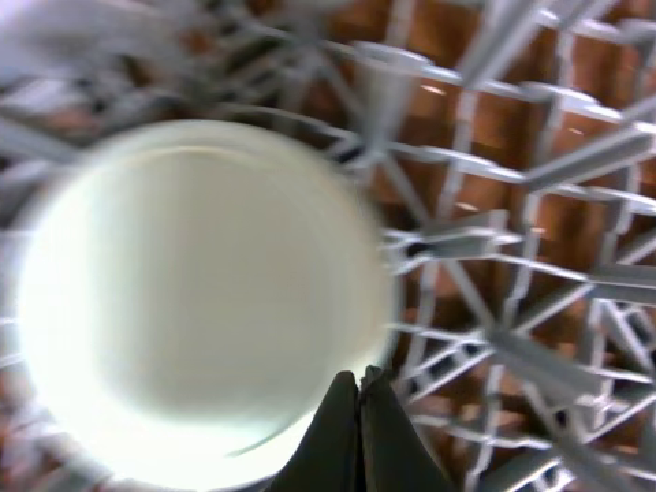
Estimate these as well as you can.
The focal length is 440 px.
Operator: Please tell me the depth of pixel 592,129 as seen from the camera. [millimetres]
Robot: 197 mm
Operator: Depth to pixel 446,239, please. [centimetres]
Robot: 15.2 cm
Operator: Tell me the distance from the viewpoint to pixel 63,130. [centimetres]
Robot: 20.6 cm
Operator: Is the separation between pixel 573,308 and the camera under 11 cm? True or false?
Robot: false
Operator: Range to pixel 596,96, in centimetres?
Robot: 20.0 cm
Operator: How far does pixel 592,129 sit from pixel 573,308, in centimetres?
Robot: 8.3 cm
